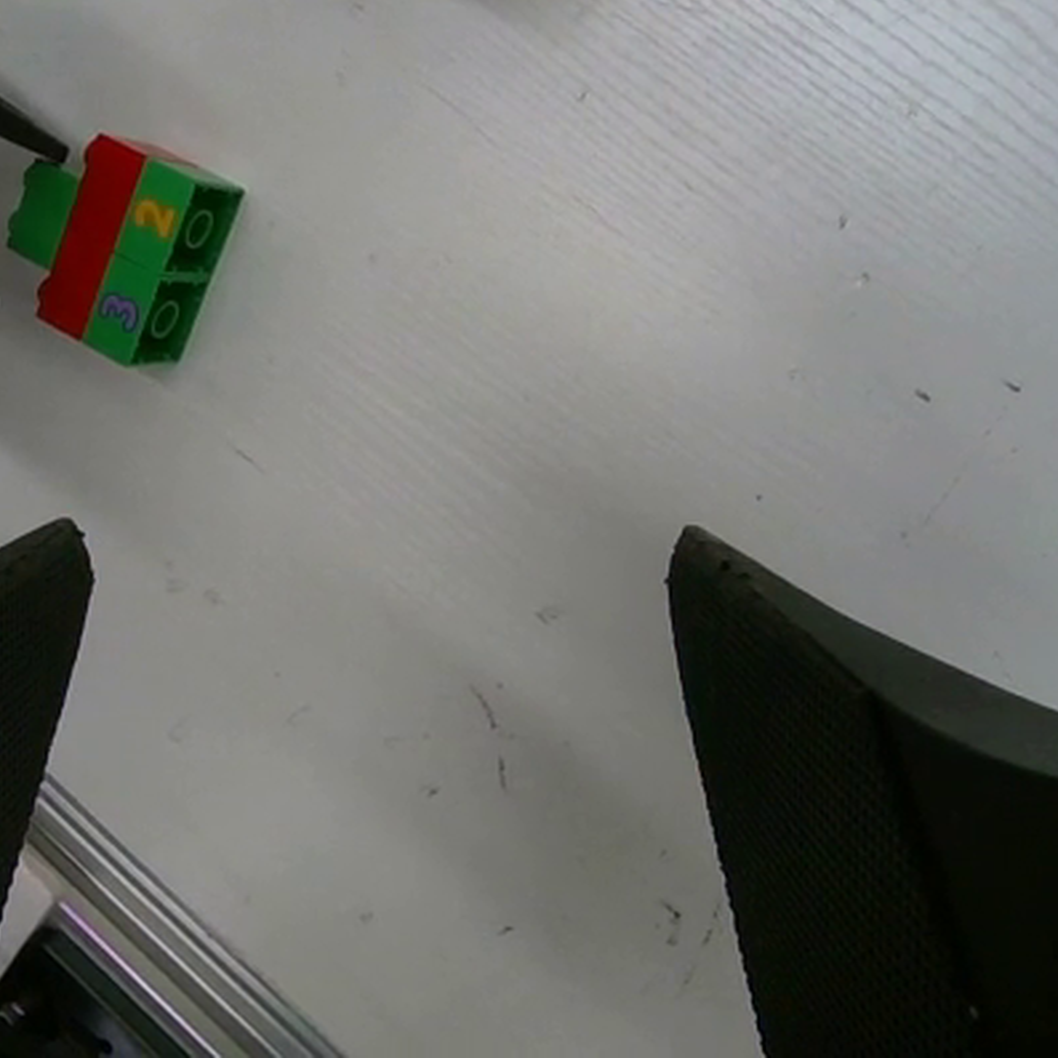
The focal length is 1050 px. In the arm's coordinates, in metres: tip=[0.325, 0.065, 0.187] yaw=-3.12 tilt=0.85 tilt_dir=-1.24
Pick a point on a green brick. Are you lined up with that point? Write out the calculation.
Green brick: pixel (49, 185)
Going straight down, the gripper lands at: (590, 438)
Gap right in the picture ≈ -0.169 m
Gap up in the picture ≈ 0.079 m
Picture right, in the arm's axes = (cos(yaw), sin(yaw)) = (cos(-3.12), sin(-3.12)) = (-1.000, -0.022)
Picture up, in the arm's axes = (-sin(yaw), cos(yaw)) = (0.022, -1.000)
Move = gap right × picture right + gap up × picture up = -0.169 × (-1.000, -0.022) + 0.079 × (0.022, -1.000) = (0.171, -0.075) m
Goal = tip + move = (0.325, 0.065) + (0.171, -0.075) = (0.496, -0.010) m
Length of the move = √(0.171² + (-0.075)²) = 0.187 m
Lined up (within 0.02 m)? 0.187 ≥ 0.02, so no
